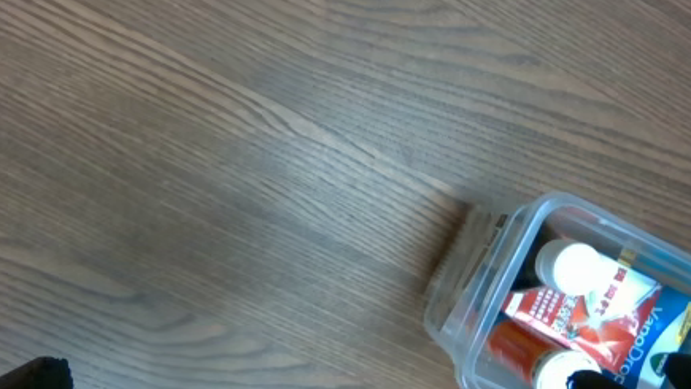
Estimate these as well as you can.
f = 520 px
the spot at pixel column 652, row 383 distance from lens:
379 millimetres.
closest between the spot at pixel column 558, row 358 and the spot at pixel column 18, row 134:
The spot at pixel column 558, row 358.
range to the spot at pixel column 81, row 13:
332 millimetres.
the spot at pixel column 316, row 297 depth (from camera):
375 millimetres.
